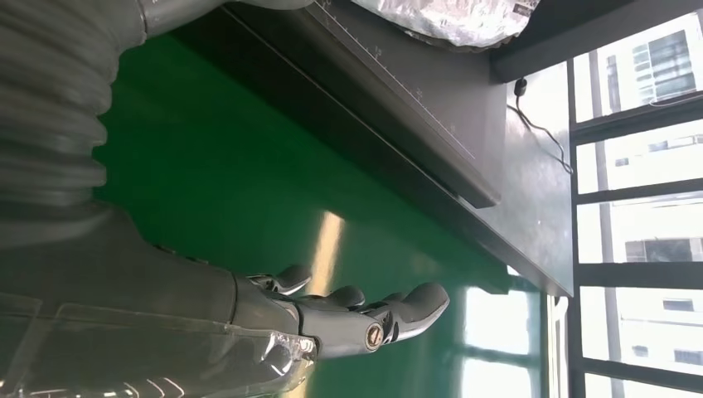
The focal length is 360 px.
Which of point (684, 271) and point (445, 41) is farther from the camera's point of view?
point (684, 271)

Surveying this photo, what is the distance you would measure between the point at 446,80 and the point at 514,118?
9.31 inches

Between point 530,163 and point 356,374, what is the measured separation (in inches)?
15.23

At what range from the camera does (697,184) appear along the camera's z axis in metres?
2.40

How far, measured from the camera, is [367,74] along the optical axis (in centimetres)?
24.4

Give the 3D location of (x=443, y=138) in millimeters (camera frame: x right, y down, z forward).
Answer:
(78, -54, 298)

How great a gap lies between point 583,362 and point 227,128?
2980 millimetres

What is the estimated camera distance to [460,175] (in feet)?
1.06

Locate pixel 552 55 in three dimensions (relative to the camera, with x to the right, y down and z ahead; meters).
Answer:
(0.209, -0.153, 0.366)

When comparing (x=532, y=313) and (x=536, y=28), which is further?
(x=532, y=313)

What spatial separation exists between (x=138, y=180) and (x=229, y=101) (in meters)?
0.09

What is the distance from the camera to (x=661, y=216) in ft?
8.21

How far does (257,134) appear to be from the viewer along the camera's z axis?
294mm

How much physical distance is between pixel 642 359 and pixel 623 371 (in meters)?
0.14

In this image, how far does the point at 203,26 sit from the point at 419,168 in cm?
20.5

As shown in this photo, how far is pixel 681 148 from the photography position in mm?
2582

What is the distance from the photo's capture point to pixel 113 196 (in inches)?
8.67

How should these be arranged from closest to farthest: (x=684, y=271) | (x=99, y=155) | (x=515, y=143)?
(x=99, y=155) → (x=515, y=143) → (x=684, y=271)

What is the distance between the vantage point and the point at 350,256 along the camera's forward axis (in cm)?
34.7

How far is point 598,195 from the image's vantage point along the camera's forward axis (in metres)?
2.79

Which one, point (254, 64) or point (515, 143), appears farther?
point (515, 143)

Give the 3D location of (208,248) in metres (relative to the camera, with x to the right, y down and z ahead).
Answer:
(-0.102, 0.032, 0.257)

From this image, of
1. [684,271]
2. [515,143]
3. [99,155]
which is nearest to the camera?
[99,155]
